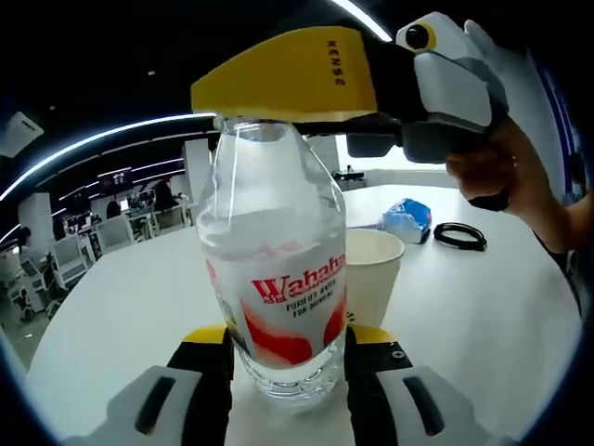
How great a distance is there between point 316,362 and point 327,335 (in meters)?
0.019

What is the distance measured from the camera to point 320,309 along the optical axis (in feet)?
0.216

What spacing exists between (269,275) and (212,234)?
2.4 centimetres

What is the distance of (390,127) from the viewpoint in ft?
0.304

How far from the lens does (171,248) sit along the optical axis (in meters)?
0.493

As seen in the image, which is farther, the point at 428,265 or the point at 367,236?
the point at 428,265

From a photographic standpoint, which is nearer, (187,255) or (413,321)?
(413,321)

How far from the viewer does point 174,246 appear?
509mm

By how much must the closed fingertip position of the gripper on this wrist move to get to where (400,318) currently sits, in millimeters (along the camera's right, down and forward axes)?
(109, 33, 40)

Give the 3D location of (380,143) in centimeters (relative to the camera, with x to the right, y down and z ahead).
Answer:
(5.2, -5.5, 10.2)

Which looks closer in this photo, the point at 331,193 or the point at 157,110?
the point at 331,193

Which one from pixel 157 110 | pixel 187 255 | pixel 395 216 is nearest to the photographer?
pixel 395 216

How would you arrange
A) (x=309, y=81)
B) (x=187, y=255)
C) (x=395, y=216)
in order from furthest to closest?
(x=187, y=255)
(x=395, y=216)
(x=309, y=81)

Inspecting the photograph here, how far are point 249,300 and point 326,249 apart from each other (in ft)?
0.100

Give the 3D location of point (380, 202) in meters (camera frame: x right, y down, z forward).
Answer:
(0.374, -0.143, 0.796)

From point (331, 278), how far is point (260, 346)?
0.040 m

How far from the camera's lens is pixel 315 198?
0.201 feet

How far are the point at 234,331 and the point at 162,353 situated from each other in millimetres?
145

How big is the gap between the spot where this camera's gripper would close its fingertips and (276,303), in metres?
0.070

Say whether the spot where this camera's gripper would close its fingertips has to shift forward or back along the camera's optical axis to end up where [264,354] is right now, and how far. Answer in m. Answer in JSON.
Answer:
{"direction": "back", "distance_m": 0.053}

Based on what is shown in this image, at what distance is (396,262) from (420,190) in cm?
122.8

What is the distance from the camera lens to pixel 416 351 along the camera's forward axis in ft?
0.393

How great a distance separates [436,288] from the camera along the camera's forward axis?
0.627 ft

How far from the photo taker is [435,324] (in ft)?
0.459

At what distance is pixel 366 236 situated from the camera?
15.7 cm

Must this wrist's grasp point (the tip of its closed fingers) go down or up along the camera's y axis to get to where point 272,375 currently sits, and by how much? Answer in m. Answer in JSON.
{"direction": "down", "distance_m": 0.019}

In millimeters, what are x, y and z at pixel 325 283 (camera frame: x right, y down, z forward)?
(10, 16, 64)
